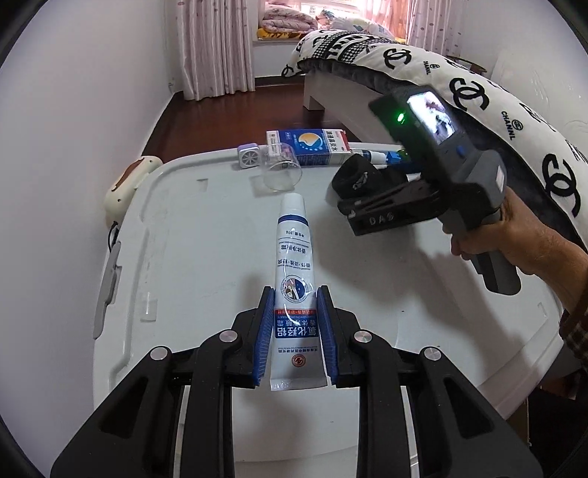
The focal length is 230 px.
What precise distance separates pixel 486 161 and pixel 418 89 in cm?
8.1

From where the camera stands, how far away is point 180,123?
1.28 m

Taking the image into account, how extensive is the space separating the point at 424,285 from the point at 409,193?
4.25 inches

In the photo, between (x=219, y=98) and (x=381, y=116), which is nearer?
(x=381, y=116)

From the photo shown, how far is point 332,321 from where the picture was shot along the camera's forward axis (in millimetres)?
91

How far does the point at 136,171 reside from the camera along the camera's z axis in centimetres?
51.0

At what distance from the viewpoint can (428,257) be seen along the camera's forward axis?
231 mm

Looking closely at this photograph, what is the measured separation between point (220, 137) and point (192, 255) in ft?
3.74

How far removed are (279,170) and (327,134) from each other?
3.61 inches

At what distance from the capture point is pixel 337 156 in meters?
0.30

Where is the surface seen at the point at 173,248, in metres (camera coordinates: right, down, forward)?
(-0.130, 0.010, 0.224)

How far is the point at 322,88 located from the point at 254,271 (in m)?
1.20

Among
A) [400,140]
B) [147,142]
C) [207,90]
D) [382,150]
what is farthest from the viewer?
[207,90]

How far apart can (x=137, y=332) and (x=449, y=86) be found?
2.239 feet

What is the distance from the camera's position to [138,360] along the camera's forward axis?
0.15 meters

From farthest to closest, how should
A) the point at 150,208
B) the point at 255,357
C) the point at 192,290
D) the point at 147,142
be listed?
the point at 147,142 → the point at 150,208 → the point at 192,290 → the point at 255,357

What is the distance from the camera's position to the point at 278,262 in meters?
0.14

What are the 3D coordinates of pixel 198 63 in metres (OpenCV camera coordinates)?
(-0.724, -1.310, 1.235)

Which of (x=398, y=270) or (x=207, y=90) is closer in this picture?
(x=398, y=270)

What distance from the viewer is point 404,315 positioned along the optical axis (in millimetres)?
190

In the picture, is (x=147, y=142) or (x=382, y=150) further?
(x=147, y=142)

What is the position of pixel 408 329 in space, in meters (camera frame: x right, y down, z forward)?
(0.105, 0.083, 0.181)

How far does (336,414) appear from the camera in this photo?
0.14 meters
